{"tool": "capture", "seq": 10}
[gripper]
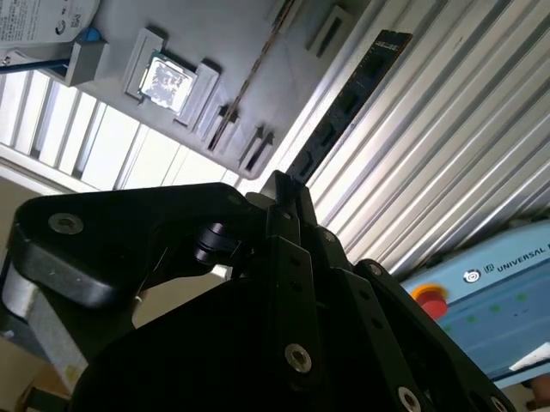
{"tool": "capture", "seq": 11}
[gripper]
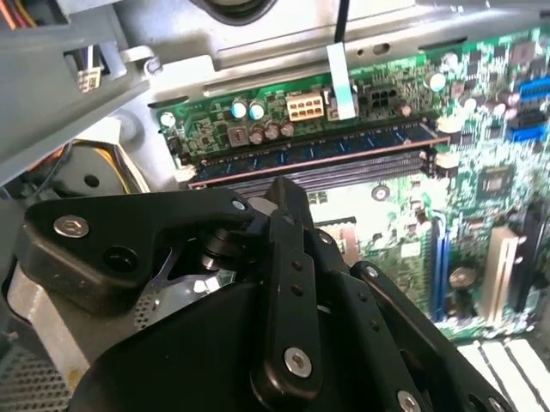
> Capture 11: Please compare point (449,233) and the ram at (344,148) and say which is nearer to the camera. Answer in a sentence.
The ram at (344,148) is closest.
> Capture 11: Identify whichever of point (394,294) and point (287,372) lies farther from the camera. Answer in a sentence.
Point (394,294) is deeper.
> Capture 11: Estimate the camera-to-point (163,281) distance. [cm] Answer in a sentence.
Its depth is about 9.5 centimeters.
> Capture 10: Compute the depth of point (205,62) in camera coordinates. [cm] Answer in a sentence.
It's roughly 27.0 centimeters from the lens.
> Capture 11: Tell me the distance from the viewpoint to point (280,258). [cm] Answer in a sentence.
I'd say 9.1 centimeters.
